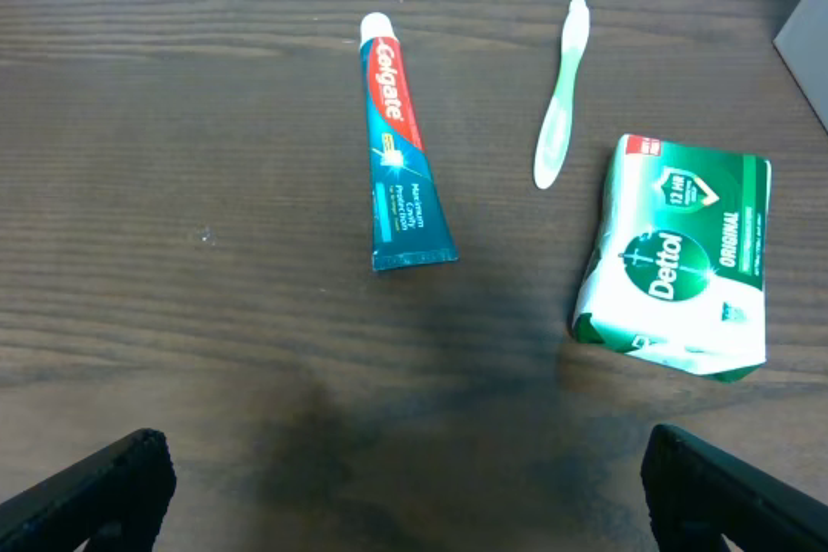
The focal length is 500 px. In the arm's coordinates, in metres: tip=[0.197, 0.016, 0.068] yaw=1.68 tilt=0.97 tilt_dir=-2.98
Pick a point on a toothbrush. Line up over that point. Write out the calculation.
Toothbrush: at (555, 129)
Spot straight below the gripper: (407, 497)
Error right in the picture ≈ 0.068 m
Error up in the picture ≈ 0.154 m
Picture right, in the arm's axes = (cos(yaw), sin(yaw)) = (cos(1.68), sin(1.68)) = (-0.109, 0.994)
Picture up, in the arm's axes = (-sin(yaw), cos(yaw)) = (-0.994, -0.109)
Move = error right · picture right + error up · picture up = 0.068 · (-0.109, 0.994) + 0.154 · (-0.994, -0.109) = (-0.160, 0.051) m
Target = tip + move = (0.197, 0.016) + (-0.160, 0.051) = (0.037, 0.067) m
Distance to move = √((-0.160)² + 0.051²) = 0.168 m
Lined up already (within 0.02 m)? 0.168 ≥ 0.02, so no
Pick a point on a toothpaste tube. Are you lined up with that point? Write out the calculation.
Toothpaste tube: at (413, 239)
Spot straight below the gripper: (407, 497)
Error right in the picture ≈ 0.002 m
Error up in the picture ≈ 0.095 m
Picture right, in the arm's axes = (cos(yaw), sin(yaw)) = (cos(1.68), sin(1.68)) = (-0.109, 0.994)
Picture up, in the arm's axes = (-sin(yaw), cos(yaw)) = (-0.994, -0.109)
Move = error right · picture right + error up · picture up = 0.002 · (-0.109, 0.994) + 0.095 · (-0.994, -0.109) = (-0.095, -0.008) m
Target = tip + move = (0.197, 0.016) + (-0.095, -0.008) = (0.102, 0.008) m
Distance to move = √((-0.095)² + (-0.008)²) = 0.095 m
Lined up (within 0.02 m)? 0.095 ≥ 0.02, so no
